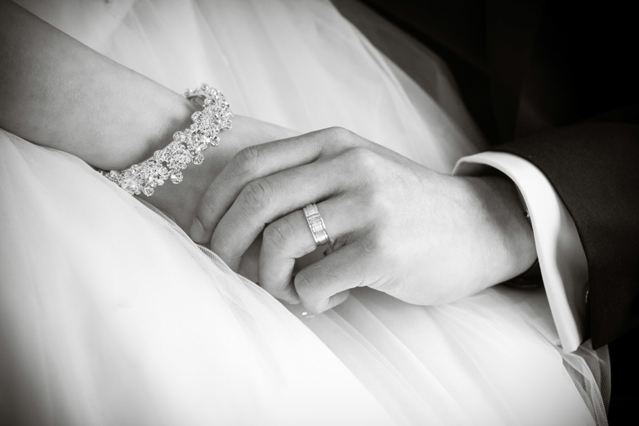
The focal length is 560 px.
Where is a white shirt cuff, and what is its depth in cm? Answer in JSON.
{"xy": [547, 240], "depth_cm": 29.0}
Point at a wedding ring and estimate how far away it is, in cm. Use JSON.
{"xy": [316, 224], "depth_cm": 25.9}
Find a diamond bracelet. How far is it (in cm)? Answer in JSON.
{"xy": [179, 145], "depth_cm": 27.2}
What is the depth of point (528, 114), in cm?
39.4
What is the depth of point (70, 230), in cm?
22.7
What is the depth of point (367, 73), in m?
0.383
